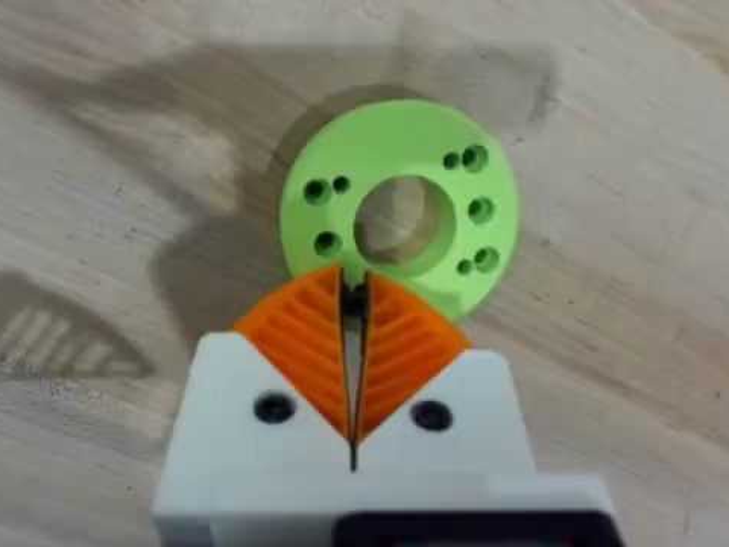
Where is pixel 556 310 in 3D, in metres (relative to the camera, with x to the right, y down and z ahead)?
(0.083, 0.016, 0.245)

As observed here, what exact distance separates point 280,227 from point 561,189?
0.115 meters

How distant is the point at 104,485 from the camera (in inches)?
8.82

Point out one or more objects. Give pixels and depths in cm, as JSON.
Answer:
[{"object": "flat green disc", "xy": [318, 228], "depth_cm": 19.6}]

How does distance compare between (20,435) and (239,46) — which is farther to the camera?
(20,435)

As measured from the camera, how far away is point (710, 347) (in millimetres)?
267

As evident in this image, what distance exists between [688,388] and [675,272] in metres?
0.060

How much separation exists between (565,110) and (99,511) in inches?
9.83

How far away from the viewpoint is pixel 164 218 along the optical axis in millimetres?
201

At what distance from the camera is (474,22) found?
0.205 metres

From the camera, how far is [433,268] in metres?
0.210

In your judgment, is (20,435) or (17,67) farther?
(20,435)

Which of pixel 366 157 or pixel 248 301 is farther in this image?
pixel 248 301

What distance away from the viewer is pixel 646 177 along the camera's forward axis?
0.236 metres

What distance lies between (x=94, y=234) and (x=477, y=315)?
15.4 cm

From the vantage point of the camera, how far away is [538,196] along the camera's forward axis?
229 mm

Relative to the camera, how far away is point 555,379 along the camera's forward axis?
25.4cm

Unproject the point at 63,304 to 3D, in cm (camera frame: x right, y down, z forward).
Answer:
(-11.2, 1.2, 20.2)
